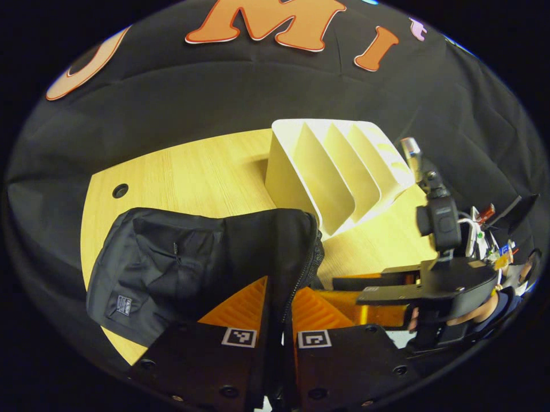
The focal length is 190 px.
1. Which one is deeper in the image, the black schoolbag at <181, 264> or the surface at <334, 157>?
Farther: the surface at <334, 157>
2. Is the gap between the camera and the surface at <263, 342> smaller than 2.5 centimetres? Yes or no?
No
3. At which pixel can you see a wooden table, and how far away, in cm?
<187, 177>, 45.0 centimetres
